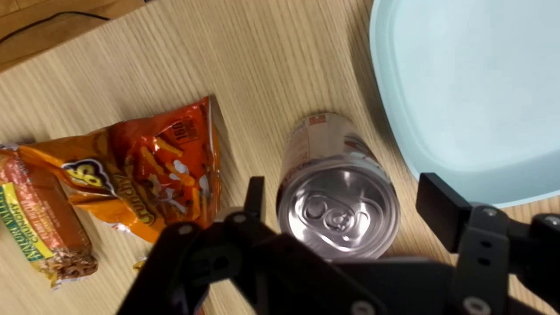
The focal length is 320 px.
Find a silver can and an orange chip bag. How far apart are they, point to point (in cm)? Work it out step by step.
Silver can: at (337, 202), depth ≈ 13.3 cm
Orange chip bag: at (138, 166), depth ≈ 20.4 cm
Gap across the image ≈ 11.5 cm
Depth gap = 20.4 − 13.3 = 7.1 cm
Total distance = √(gap across the image² + depth gap²) = √(11.5² + 7.1²) = 13.5 cm
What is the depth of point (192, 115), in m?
0.222
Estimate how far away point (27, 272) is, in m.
0.295
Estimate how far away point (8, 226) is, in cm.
24.7
